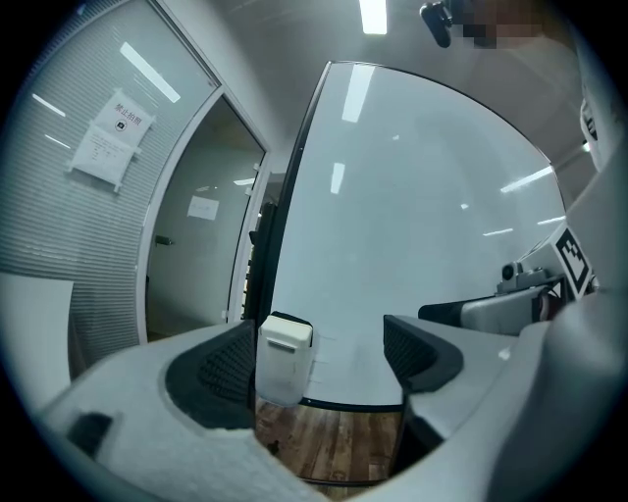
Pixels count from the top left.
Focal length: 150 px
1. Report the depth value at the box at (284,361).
5.4 in
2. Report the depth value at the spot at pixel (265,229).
8.4 in
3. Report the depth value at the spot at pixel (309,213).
8.8 in
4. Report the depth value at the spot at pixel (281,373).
5.3 in
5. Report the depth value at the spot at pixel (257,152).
59.6 in
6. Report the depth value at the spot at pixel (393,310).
7.6 in
